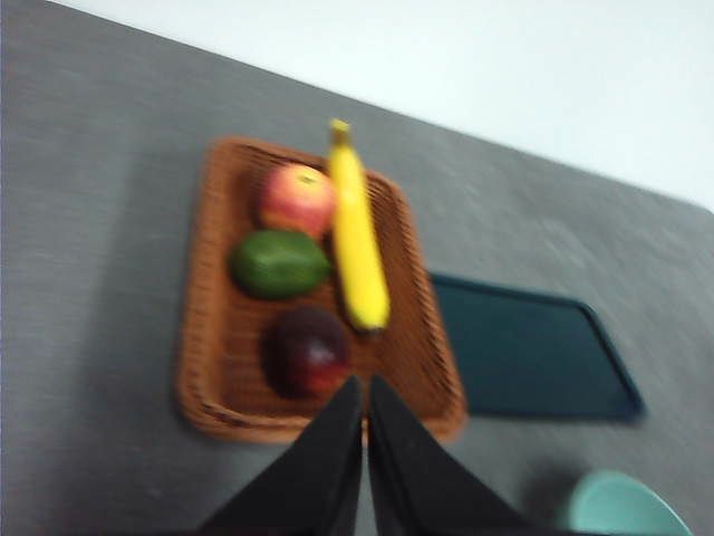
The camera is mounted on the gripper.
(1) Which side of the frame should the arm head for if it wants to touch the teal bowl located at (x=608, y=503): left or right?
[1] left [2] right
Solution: [2] right
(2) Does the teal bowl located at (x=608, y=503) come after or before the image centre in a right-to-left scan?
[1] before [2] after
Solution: [1] before
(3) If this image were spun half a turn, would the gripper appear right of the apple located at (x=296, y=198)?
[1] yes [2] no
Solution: [2] no
